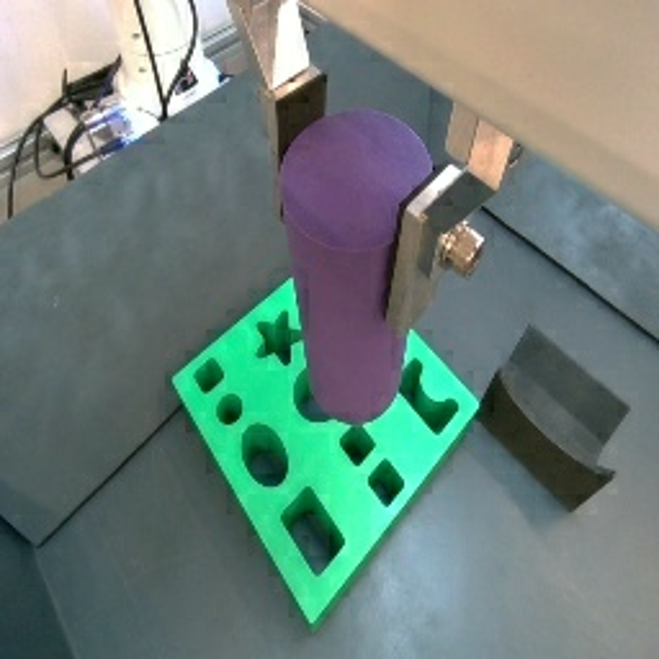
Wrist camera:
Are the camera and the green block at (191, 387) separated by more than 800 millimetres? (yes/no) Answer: No.
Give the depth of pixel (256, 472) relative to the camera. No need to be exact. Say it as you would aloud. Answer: Four hundred twenty-three millimetres.
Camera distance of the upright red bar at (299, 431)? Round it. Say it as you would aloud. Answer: No upright red bar in view.
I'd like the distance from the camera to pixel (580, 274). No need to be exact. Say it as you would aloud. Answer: Five hundred forty-one millimetres.
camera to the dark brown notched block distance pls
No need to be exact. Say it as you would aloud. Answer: Four hundred fifty-three millimetres.
